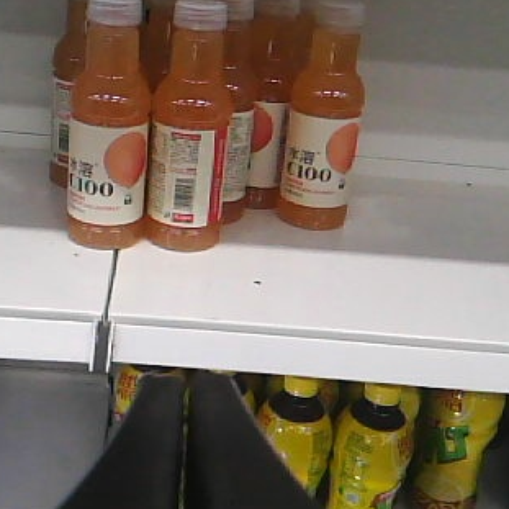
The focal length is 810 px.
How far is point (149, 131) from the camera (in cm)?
64.3
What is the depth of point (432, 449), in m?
0.779
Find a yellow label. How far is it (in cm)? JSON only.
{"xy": [369, 465], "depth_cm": 68.3}
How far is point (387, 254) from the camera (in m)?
0.694
